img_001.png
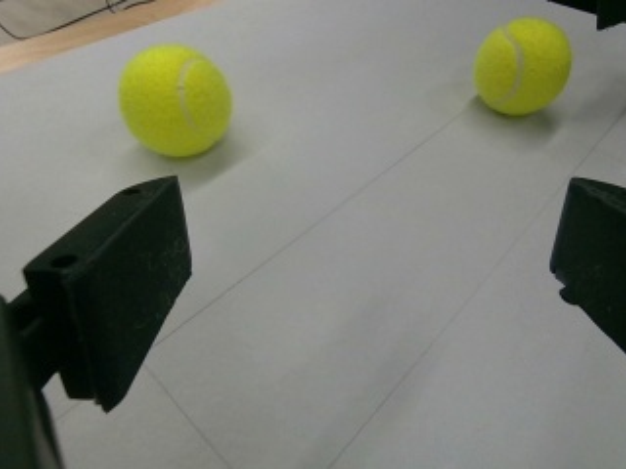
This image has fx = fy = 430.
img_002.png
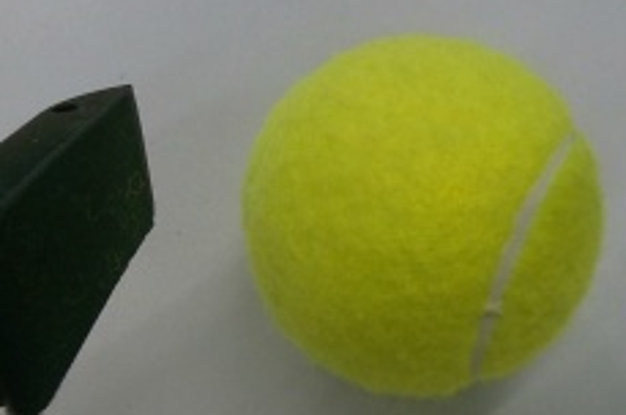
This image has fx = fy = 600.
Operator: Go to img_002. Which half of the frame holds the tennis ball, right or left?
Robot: right
